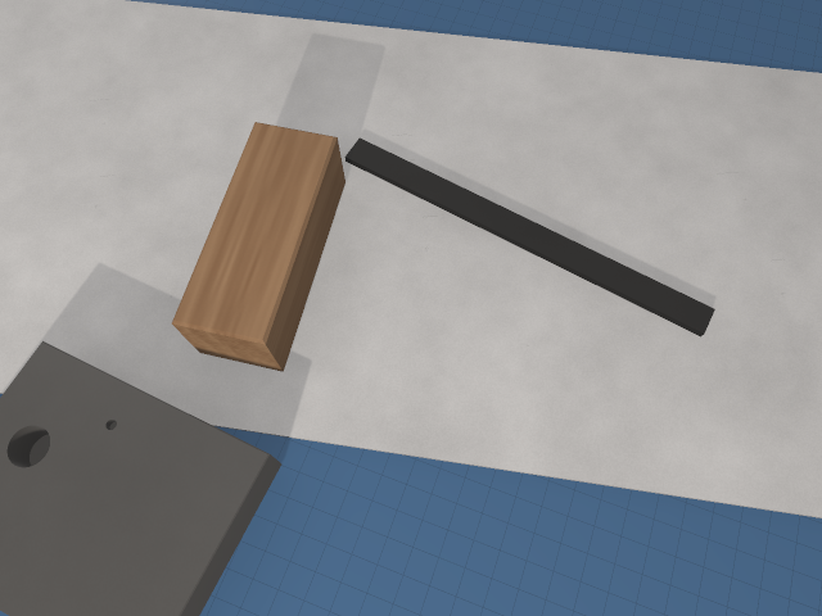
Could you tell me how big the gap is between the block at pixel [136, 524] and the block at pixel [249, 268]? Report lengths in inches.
around 1 in
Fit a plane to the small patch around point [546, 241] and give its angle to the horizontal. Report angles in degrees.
around 0 deg
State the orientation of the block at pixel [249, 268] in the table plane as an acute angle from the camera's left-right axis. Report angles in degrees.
around 77 deg
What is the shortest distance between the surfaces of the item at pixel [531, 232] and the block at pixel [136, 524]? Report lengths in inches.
around 6 in
